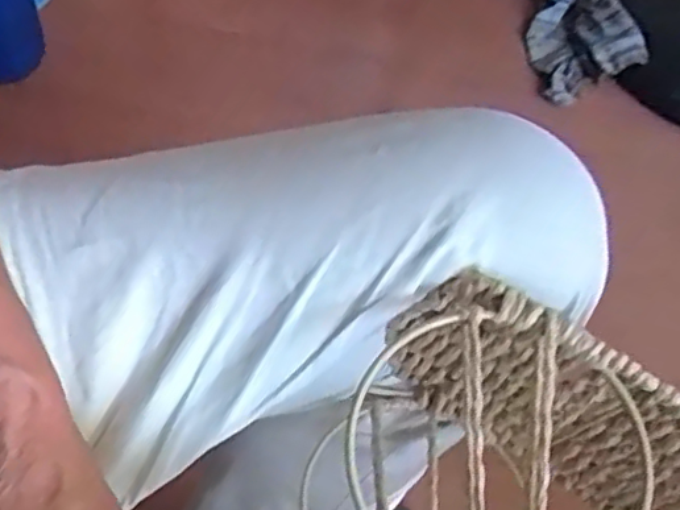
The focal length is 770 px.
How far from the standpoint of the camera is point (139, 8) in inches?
50.73

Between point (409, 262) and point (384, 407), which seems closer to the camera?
point (409, 262)

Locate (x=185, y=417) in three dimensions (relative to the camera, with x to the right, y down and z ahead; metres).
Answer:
(-0.069, 0.072, 0.333)

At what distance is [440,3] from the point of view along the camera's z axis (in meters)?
1.251

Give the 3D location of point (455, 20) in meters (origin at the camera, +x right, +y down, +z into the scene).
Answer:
(0.168, -0.352, 1.235)

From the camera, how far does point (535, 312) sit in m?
0.312

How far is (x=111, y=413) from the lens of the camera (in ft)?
1.088

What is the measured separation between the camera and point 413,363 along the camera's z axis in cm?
39.7

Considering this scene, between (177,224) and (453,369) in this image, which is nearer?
(177,224)

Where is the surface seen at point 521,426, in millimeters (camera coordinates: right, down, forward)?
(86, 84, 386)

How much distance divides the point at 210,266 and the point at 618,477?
0.211 m

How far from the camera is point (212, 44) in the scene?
49.83 inches

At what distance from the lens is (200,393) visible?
33.2 centimetres

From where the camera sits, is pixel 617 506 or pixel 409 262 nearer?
pixel 409 262

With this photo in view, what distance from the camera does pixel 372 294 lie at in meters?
0.327

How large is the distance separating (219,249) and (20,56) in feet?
2.193

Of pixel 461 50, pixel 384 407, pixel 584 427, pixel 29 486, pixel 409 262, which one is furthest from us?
pixel 461 50

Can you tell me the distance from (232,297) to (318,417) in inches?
5.07

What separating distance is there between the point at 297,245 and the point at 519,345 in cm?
10.0

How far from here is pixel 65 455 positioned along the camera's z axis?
28.0 cm

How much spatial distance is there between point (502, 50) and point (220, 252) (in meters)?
0.930

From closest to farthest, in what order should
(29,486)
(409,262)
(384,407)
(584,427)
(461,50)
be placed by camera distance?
(29,486), (409,262), (584,427), (384,407), (461,50)

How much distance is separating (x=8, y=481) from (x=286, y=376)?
0.403 feet
